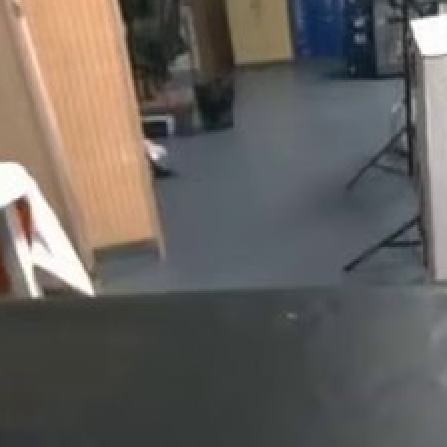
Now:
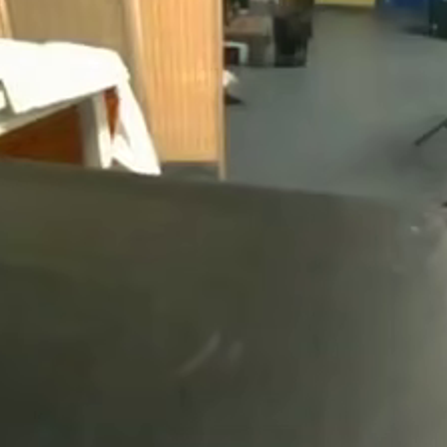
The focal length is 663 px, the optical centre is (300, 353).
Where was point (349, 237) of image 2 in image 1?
[231, 338]
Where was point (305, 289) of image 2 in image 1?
[184, 405]
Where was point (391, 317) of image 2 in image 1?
[267, 423]
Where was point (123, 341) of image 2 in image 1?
out of view
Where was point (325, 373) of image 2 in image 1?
out of view
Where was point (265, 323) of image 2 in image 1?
out of view
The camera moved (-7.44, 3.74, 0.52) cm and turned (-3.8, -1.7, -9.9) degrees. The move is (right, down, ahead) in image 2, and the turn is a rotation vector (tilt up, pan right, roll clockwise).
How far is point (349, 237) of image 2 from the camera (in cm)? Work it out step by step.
Same point in image 1: (231, 338)
Lens distortion: small
With the camera's turn undone = (231, 338) rotated by (3.8, 1.7, 9.9) degrees = (258, 284)
Disparity in x = 258 - 349 = -91 px
Pixels from centre = 258 - 300 = -42 px
Depth = (focal length * move right - pixels from centre * move ahead) / disparity = (663 * (-7.44) - (-42) * 0.52) / (-91) = (-4932.72 - (-21.84)) / (-91) = -4910.88 / (-91) = 54.0 cm
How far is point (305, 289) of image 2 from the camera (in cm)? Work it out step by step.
Same point in image 1: (184, 405)
Lens distortion: small
With the camera's turn undone = (184, 405) rotated by (3.8, 1.7, 9.9) degrees = (201, 342)
Disparity in x = 201 - 305 = -104 px
Pixels from centre = 201 - 300 = -99 px
Depth = (focal length * move right - pixels from centre * move ahead) / disparity = (663 * (-7.44) - (-99) * 0.52) / (-104) = (-4932.72 - (-51.48)) / (-104) = -4881.24 / (-104) = 46.9 cm
